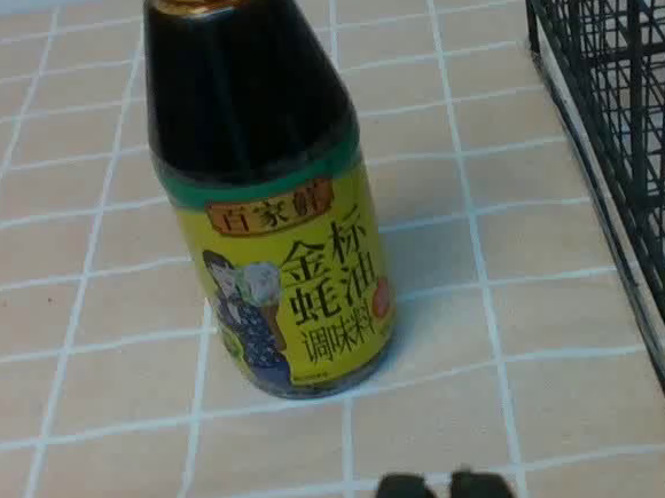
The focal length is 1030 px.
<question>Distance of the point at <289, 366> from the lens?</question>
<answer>30.7 centimeters</answer>
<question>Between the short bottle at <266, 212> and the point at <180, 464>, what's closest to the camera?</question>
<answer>The short bottle at <266, 212></answer>
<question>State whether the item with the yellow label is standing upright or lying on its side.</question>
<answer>It is standing upright.</answer>
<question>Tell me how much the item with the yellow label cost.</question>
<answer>The photo doesn't show what it cost, so I can't tell.</answer>
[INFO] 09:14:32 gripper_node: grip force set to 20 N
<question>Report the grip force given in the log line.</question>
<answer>20 N</answer>
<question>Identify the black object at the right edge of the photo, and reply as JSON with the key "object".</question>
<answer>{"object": "wire mesh basket"}</answer>
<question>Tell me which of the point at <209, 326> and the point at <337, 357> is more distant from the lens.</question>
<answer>The point at <209, 326></answer>
